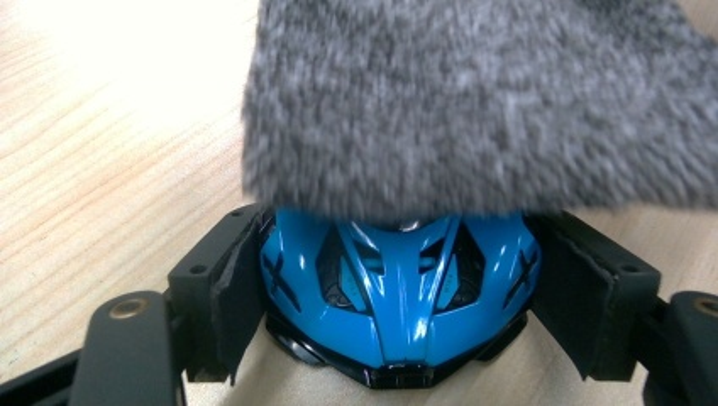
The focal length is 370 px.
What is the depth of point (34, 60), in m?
0.152
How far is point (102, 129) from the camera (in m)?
0.133
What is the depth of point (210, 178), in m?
0.123
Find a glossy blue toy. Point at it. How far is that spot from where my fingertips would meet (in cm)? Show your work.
Where the fingertips would meet: at (390, 227), depth ≈ 11.4 cm
Glossy blue toy: at (400, 298), depth ≈ 7.3 cm
Ahead = object depth − fingertip depth = 7.3 − 11.4 = -4.1 cm
Right of the fingertips ≈ -0.1 cm
Down from the fingertips ≈ 1.2 cm
Total distance = √(ahead² + right² + down²) = √((-4.1)² + (-0.1)² + 1.2²) = 4.3 cm
